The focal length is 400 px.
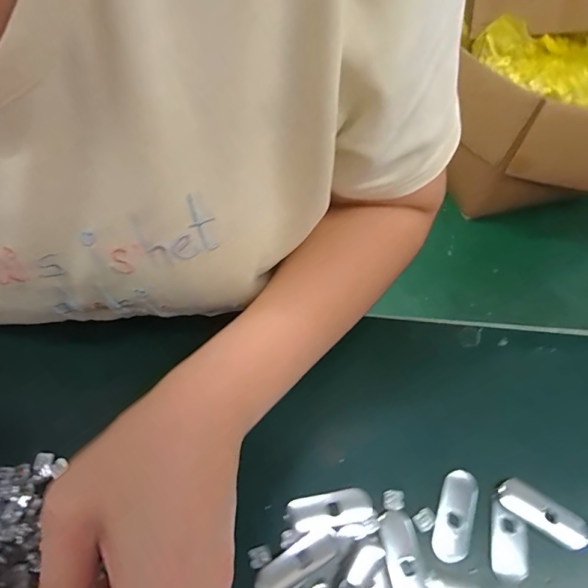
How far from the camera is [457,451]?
0.868 feet

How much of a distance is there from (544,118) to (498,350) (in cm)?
97.0

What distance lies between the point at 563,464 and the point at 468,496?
70 mm

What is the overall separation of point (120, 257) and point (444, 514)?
0.788 feet

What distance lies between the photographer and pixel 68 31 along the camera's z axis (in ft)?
0.452

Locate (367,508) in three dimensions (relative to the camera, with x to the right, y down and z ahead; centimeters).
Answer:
(4.5, 13.2, 24.5)

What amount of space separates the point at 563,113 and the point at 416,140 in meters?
1.037

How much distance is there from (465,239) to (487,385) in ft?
3.373

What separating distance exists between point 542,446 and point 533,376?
0.161 ft

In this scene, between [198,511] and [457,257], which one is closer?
[198,511]

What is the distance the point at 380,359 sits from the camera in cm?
29.7

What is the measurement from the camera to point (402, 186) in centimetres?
24.0

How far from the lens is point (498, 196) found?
1.162m

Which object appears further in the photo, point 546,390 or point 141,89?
point 546,390

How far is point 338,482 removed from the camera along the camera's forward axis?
0.253 metres

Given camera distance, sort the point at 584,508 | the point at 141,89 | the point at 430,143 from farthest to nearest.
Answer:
the point at 584,508 → the point at 430,143 → the point at 141,89

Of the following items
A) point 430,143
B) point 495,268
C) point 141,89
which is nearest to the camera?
point 141,89

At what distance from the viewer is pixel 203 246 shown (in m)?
0.200

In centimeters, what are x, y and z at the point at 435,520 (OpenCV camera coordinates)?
(8.6, 13.8, 24.3)

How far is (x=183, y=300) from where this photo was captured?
228 mm

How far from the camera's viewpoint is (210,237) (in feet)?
0.651

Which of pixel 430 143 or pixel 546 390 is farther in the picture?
pixel 546 390

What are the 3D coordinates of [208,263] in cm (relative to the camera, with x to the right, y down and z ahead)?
(-4.5, -1.6, 20.9)
